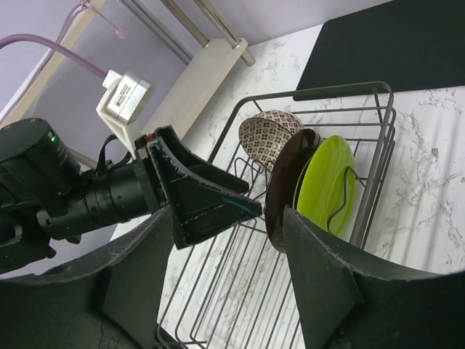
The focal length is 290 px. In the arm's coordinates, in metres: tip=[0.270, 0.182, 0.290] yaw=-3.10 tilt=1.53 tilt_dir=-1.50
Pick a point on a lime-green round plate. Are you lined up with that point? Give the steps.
Lime-green round plate: pixel (322, 189)
Where the gripper would land, going straight down: (377, 308)
Gap right in the picture ≈ 0.009 m, ignoring height (the point only appears left of the landing spot because of the viewpoint)
Gap up in the picture ≈ 0.090 m
Picture right, in the arm's axes = (cos(yaw), sin(yaw)) = (cos(-3.10), sin(-3.10)) = (-0.999, -0.042)
Picture up, in the arm's axes = (-sin(yaw), cos(yaw)) = (0.042, -0.999)
Move = gap right × picture right + gap up × picture up = 0.009 × (-0.999, -0.042) + 0.090 × (0.042, -0.999) = (-0.005, -0.090) m
Goal = tip + move = (0.270, 0.182) + (-0.005, -0.090) = (0.265, 0.092) m
Length of the move = √((-0.005)² + (-0.090)²) = 0.090 m
Lined up (within 0.02 m)? 0.090 ≥ 0.02, so no
